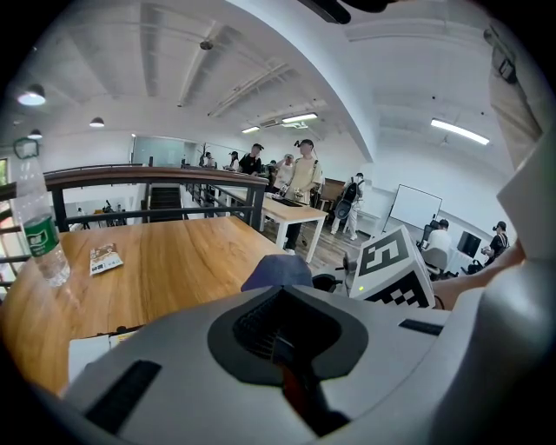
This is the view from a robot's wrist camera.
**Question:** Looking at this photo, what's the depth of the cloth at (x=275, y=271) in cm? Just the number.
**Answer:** 16.7

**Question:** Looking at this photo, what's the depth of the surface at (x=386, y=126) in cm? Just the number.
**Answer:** 248.9

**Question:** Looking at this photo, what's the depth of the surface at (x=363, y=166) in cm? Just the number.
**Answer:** 320.6

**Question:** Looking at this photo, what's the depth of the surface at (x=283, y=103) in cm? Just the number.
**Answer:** 307.6

